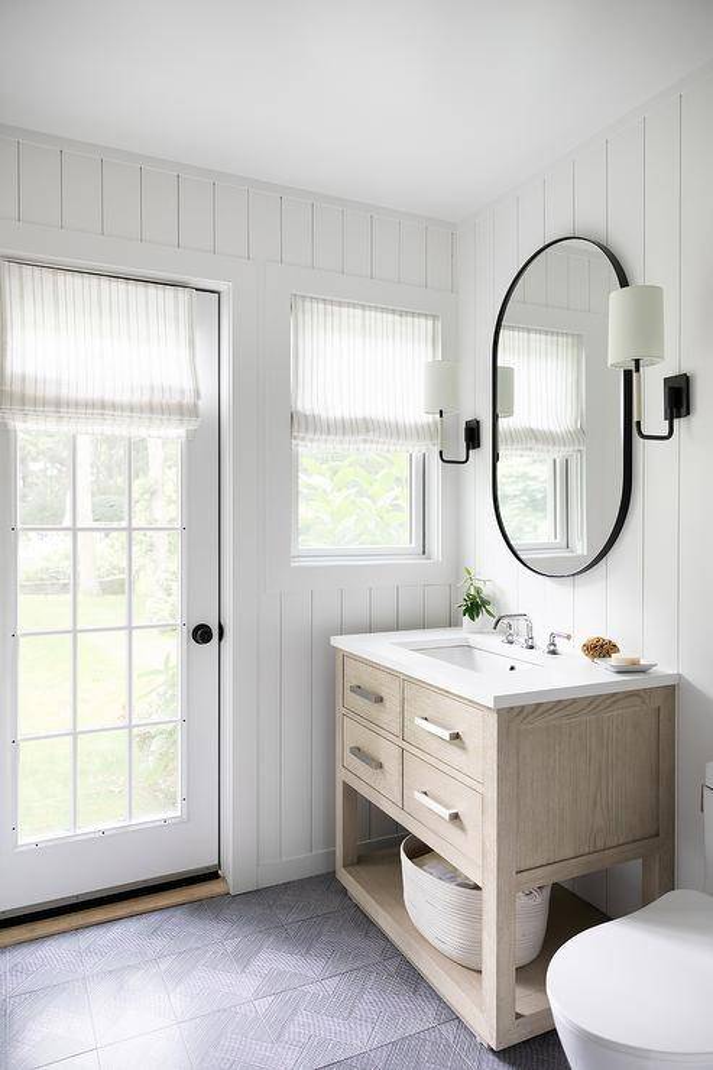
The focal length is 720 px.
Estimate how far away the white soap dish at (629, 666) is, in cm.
194.4
